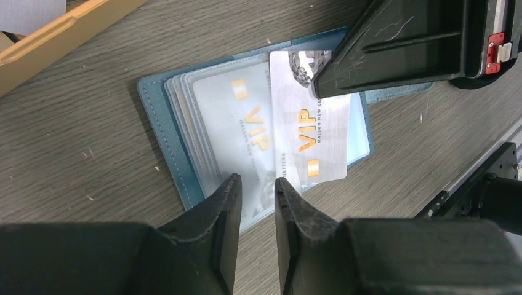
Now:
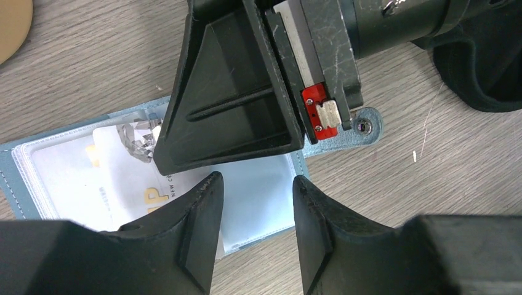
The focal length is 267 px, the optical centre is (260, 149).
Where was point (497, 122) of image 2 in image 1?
[463, 97]
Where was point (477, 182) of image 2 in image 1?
[451, 141]
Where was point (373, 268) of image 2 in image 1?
on the gripper
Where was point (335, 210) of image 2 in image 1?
on the gripper
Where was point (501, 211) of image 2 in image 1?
[461, 162]
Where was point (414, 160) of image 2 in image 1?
[421, 122]
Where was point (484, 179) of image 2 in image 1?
[455, 138]
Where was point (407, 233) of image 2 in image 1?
on the gripper
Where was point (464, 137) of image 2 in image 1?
[447, 107]
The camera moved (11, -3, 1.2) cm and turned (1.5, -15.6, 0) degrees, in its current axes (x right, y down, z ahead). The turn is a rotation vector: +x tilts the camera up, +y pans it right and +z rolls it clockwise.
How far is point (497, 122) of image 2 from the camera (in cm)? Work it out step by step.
Match in image 1: (463, 97)
Lens distortion: small
Without the rotation = (463, 97) rotated by (-1.5, 15.6, 0) degrees = (610, 89)
Shift in x = 610 − 497 = 113 px
Pixels from centre = 610 − 260 = 350 px
Depth = (focal length × move right − pixels from centre × move ahead) / shift = (267 × 11 − 350 × 1.2) / 113 = (2937 − 420) / 113 = 2517 / 113 = 22.3 cm
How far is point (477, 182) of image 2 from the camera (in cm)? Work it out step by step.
Match in image 1: (451, 141)
Lens distortion: small
Without the rotation = (451, 141) rotated by (-1.5, 15.6, 0) degrees = (592, 147)
Shift in x = 592 − 477 = 115 px
Pixels from centre = 592 − 260 = 332 px
Depth = (focal length × move right − pixels from centre × move ahead) / shift = (267 × 11 − 332 × 1.2) / 115 = (2937 − 398.4) / 115 = 2538.6 / 115 = 22.1 cm
